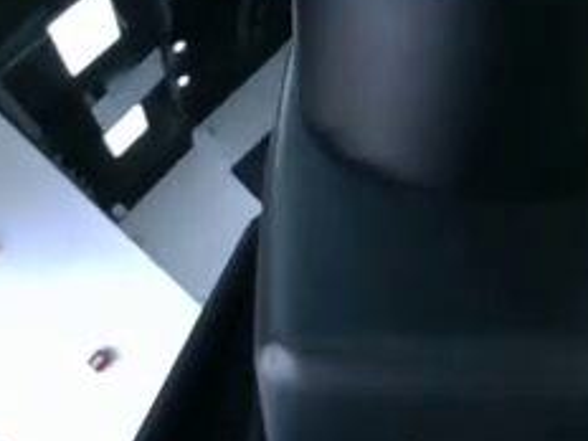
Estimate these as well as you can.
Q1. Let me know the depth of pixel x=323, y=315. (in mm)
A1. Its depth is about 59 mm.

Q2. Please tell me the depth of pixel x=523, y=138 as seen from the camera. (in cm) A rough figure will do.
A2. Roughly 6 cm from the viewpoint.

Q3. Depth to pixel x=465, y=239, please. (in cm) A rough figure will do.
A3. 6 cm, roughly.

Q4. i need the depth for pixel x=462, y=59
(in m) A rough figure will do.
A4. Looks like 0.06 m.

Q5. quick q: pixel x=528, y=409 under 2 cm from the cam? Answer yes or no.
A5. No.

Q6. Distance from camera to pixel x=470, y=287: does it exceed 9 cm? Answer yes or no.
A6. No.

